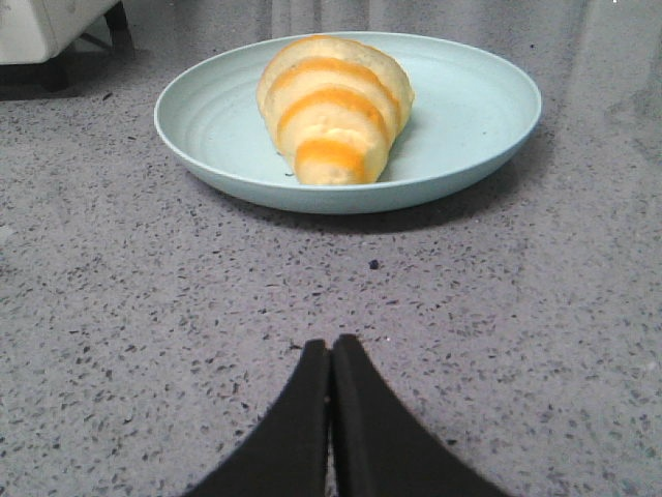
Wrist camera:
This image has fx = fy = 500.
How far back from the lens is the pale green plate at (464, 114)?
About 297 mm.
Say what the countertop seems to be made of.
It seems to be made of speckled grey stone, such as granite.
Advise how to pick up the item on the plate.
Grip it gently around its middle.
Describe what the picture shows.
A croissant-shaped item with orange stripes sits on a pale blue-green plate on a speckled grey countertop, with dark gripper fingers reaching in from the bottom.
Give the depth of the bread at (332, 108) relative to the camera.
About 231 mm.
